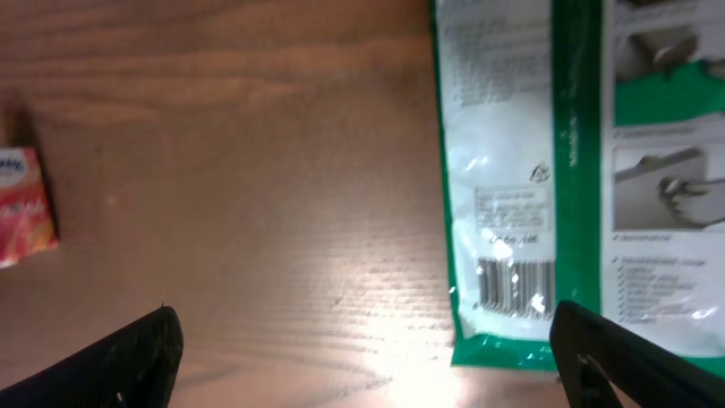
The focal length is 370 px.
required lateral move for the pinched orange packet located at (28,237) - left
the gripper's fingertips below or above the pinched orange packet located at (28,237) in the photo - below
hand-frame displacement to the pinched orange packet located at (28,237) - left 23 centimeters, down 6 centimeters, forward 15 centimeters
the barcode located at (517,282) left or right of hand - right
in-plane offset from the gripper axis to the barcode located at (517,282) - right 8 centimeters, down 4 centimeters
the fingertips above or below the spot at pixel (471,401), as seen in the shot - above
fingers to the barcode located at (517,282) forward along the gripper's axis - 8 centimeters
